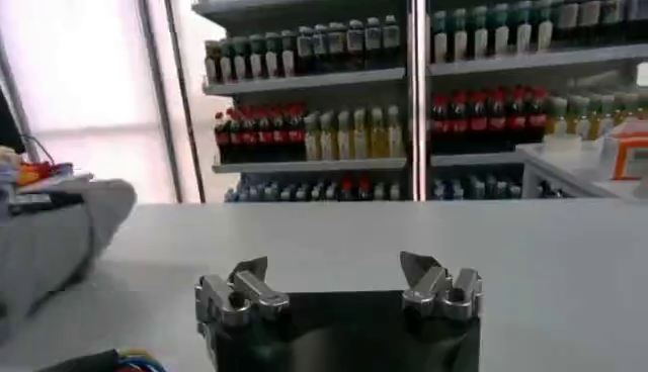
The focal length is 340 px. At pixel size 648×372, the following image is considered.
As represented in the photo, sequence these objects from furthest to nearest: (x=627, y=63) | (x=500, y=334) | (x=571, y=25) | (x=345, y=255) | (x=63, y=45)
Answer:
(x=63, y=45)
(x=627, y=63)
(x=571, y=25)
(x=345, y=255)
(x=500, y=334)

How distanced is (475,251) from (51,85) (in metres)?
2.998

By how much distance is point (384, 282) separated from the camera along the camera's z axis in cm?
41.3

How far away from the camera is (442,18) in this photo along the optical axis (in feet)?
4.223

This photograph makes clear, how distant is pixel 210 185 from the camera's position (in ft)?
7.504

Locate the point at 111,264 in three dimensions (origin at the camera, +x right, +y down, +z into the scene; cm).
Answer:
(-34.0, 11.3, 52.3)

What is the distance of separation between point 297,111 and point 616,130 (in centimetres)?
111.2

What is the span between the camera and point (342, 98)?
1.713 metres

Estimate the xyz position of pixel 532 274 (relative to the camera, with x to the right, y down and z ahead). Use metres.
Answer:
(0.248, 0.099, 0.403)

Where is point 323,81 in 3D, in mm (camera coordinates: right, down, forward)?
(-19, -470, 1415)

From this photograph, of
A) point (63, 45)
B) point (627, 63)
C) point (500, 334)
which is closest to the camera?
point (500, 334)

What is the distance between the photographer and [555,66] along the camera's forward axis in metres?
1.449

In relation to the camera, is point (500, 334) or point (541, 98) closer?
point (500, 334)

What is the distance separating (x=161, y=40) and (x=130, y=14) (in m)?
0.247

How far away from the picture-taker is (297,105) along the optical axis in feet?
4.956

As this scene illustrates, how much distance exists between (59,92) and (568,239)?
3.039 m

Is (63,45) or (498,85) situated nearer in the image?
(498,85)

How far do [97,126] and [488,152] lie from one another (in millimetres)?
2528

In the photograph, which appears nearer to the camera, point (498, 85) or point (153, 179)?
point (498, 85)

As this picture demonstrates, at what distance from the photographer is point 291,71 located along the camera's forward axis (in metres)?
1.443

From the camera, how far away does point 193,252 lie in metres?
0.544

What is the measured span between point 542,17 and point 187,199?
2220mm

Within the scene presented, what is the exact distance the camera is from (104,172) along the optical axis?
247.4cm
